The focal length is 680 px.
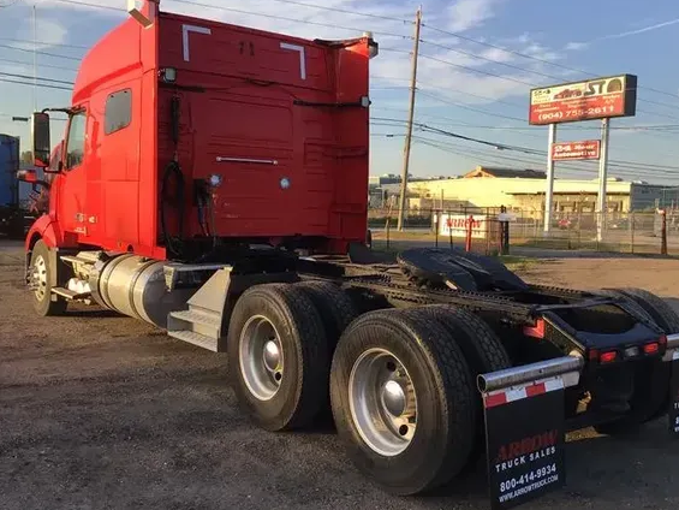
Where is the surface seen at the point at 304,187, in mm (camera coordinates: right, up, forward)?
(-379, 740, 7392)

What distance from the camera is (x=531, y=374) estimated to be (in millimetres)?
3508

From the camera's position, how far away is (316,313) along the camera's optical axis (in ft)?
15.9

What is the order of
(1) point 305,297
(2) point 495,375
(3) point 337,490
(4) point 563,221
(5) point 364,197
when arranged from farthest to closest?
(4) point 563,221 → (5) point 364,197 → (1) point 305,297 → (3) point 337,490 → (2) point 495,375

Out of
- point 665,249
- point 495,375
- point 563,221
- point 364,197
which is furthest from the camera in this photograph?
point 563,221

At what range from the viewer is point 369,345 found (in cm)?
415

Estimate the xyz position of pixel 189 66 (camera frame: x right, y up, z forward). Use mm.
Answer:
(-1457, 1824, 6570)

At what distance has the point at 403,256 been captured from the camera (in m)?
5.19

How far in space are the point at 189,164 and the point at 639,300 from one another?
4.18 m

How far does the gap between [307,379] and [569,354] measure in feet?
5.83

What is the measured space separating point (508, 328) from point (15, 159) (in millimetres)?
27086

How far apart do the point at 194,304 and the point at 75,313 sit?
4.20 metres

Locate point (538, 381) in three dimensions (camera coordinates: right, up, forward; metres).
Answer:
(1.04, -0.66, 3.54)

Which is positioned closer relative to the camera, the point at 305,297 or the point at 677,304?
the point at 305,297

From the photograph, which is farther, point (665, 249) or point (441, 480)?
point (665, 249)

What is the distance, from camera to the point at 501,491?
11.1 ft

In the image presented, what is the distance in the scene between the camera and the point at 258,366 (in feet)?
17.6

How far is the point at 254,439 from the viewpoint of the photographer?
486 centimetres

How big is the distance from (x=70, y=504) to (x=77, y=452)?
0.80 meters

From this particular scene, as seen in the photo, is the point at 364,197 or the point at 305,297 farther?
the point at 364,197

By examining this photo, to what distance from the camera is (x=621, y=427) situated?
191 inches

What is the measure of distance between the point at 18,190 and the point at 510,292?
26151 mm

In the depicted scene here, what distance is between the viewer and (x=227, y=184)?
684 centimetres
